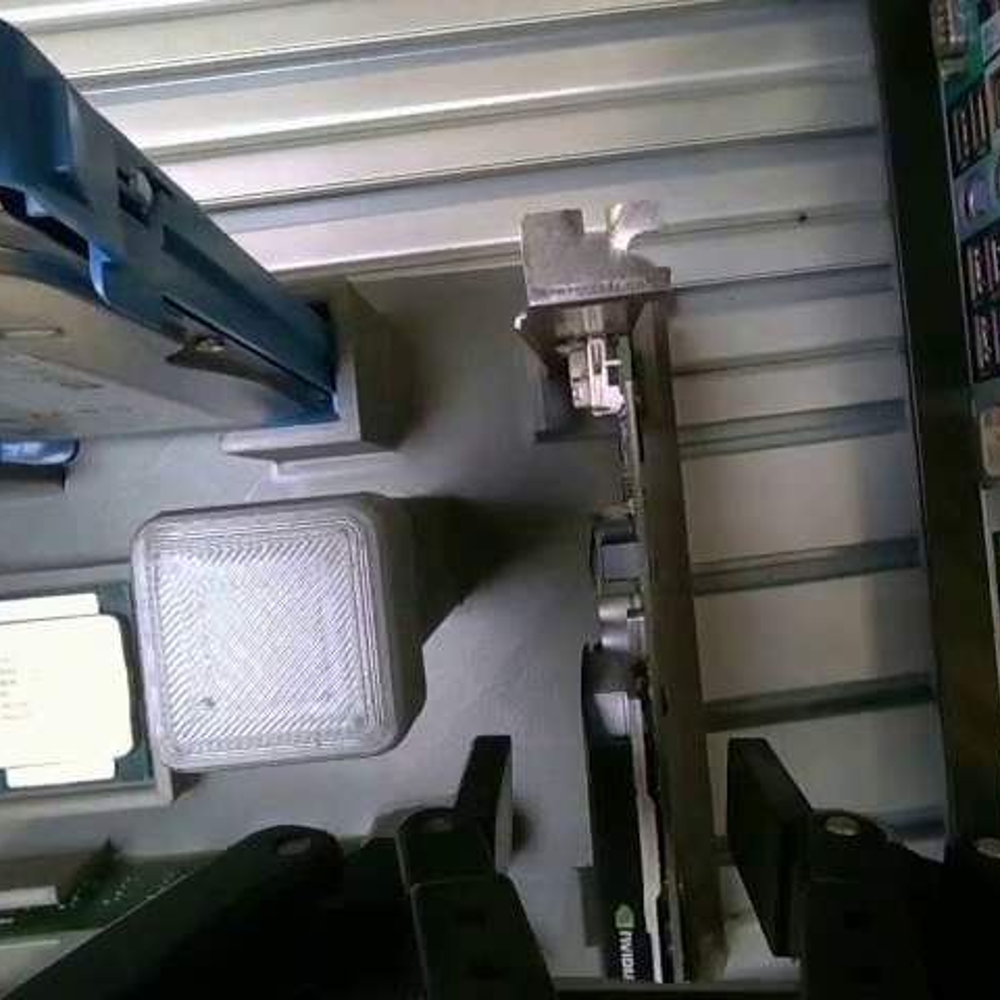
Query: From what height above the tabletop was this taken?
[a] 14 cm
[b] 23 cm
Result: [b]
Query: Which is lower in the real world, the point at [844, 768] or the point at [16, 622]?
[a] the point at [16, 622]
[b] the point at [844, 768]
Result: [b]
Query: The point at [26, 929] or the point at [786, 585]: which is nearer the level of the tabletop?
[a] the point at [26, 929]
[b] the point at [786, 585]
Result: [b]
